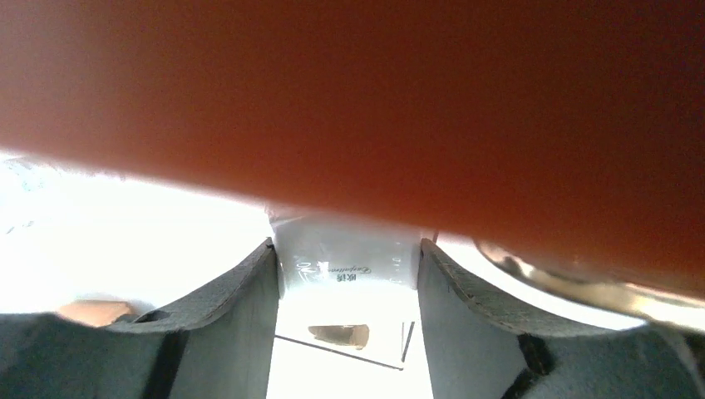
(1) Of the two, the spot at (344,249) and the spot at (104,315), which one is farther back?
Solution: The spot at (104,315).
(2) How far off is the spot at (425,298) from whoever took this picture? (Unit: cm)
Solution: 12.0 cm.
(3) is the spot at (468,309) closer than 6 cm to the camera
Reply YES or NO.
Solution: NO.
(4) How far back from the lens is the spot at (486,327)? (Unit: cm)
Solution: 6.6 cm.
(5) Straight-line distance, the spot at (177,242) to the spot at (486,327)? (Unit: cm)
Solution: 25.3 cm.
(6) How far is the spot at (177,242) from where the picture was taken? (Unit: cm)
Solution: 26.5 cm.
